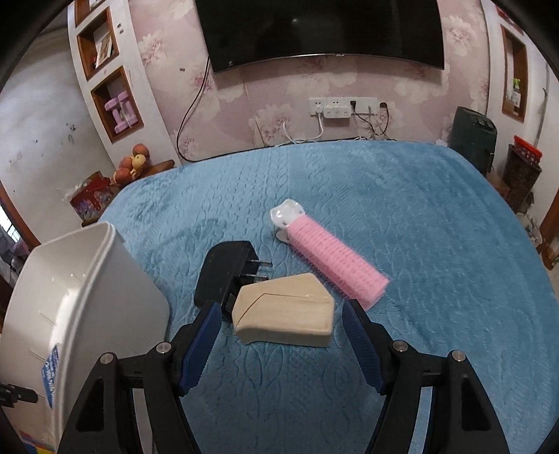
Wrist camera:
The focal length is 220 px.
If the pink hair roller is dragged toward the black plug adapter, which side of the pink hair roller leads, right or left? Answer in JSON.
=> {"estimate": "left"}
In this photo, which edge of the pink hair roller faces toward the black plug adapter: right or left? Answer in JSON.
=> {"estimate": "left"}
